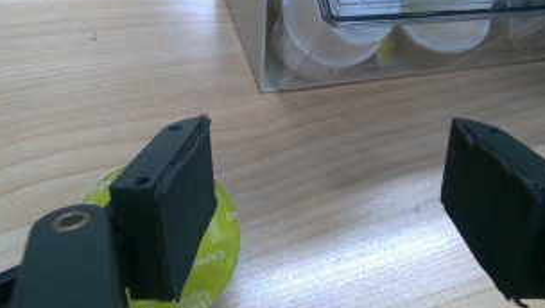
pixel x=368, y=33 depth (from camera):
0.163 metres
pixel x=330, y=129 depth (from camera):
0.209 metres
pixel x=268, y=267 depth (from camera):
0.161 metres
pixel x=472, y=192 depth (from camera):
0.091 metres
